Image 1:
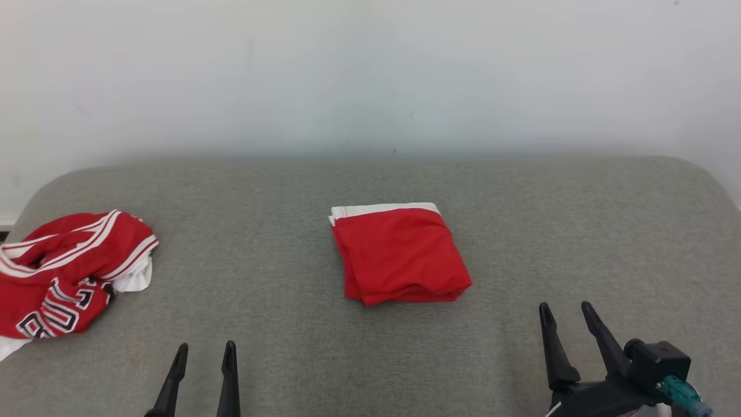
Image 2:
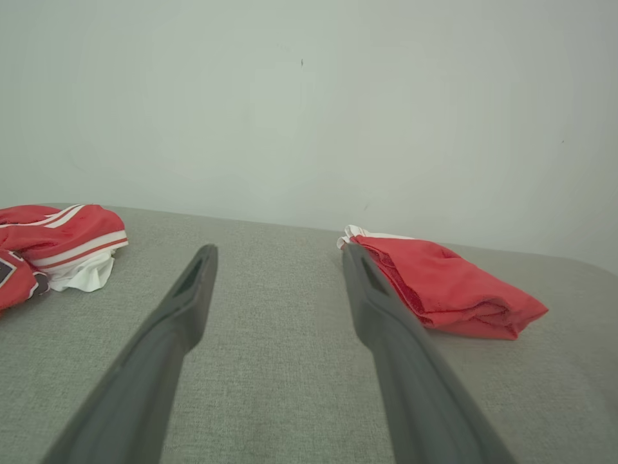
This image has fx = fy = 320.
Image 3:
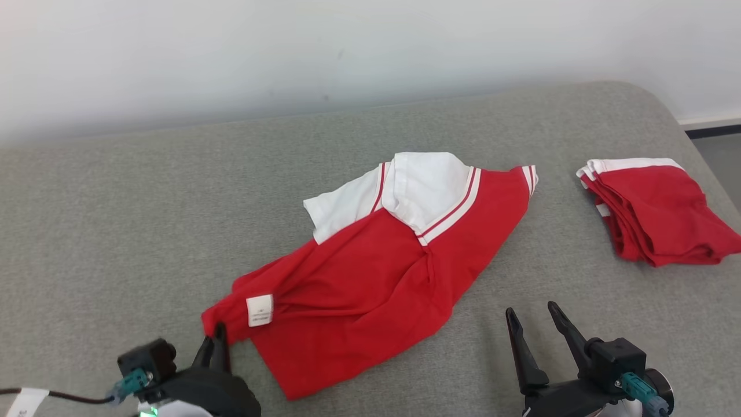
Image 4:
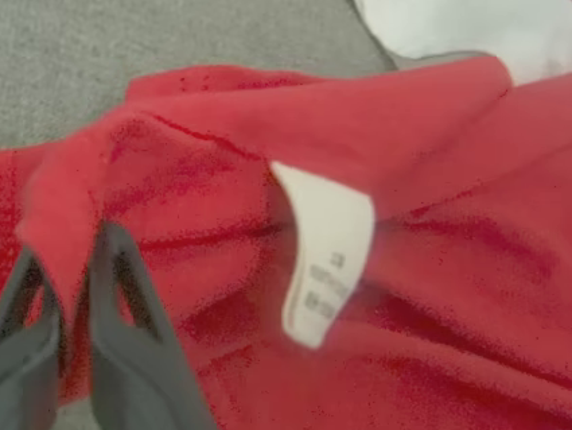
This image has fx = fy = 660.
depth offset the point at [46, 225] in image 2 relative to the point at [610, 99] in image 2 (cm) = -37.3
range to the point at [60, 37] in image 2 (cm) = 46.8
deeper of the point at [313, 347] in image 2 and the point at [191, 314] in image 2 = point at [313, 347] in image 2
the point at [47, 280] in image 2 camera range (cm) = 25.3
